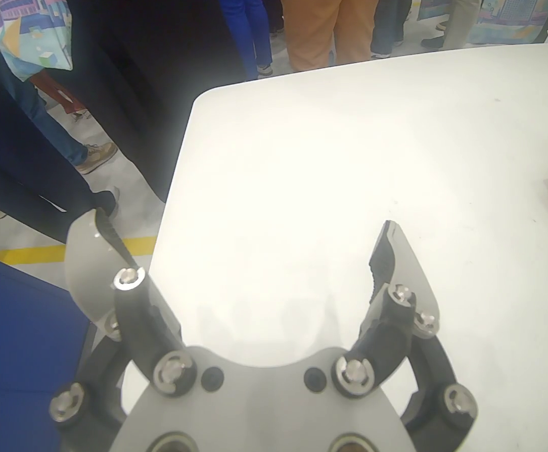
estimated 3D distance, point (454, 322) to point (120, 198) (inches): 56.3
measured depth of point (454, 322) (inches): 8.3
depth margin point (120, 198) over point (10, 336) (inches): 24.9
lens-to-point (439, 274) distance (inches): 9.3
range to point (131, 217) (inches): 45.2
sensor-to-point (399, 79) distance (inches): 16.5
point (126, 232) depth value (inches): 43.5
